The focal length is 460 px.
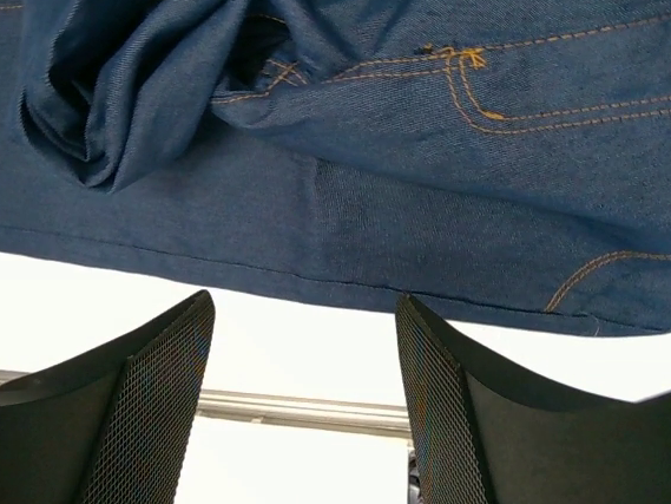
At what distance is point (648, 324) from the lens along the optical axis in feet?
0.970

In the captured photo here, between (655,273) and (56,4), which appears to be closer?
(56,4)

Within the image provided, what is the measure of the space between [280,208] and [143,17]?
0.457ft

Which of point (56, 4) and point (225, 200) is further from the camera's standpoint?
point (225, 200)

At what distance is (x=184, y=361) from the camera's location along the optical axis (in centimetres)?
11.8

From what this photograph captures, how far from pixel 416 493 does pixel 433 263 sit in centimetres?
21.4

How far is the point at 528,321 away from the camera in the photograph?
1.025 feet

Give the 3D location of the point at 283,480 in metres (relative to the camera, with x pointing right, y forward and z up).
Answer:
(-0.047, 0.418, -0.208)

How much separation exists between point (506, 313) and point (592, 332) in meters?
0.056

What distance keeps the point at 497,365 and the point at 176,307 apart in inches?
3.36

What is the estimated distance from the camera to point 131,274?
36.4 cm

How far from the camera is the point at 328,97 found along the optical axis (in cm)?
22.3

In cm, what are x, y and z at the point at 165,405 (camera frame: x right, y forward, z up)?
(-3.9, 10.4, -3.5)

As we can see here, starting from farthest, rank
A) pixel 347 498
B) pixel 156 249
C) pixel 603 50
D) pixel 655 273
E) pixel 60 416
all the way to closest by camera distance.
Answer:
pixel 347 498 → pixel 156 249 → pixel 655 273 → pixel 603 50 → pixel 60 416

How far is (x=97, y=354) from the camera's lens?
0.301 feet

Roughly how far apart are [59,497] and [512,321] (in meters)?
0.296

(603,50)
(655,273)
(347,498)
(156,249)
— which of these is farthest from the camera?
(347,498)

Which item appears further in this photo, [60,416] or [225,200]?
[225,200]

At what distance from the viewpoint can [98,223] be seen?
0.351 metres

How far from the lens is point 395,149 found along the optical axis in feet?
0.762

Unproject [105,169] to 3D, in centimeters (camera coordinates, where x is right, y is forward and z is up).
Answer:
(-12.6, 24.8, 4.5)

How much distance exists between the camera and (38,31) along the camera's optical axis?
217 millimetres

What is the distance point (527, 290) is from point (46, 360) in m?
0.423
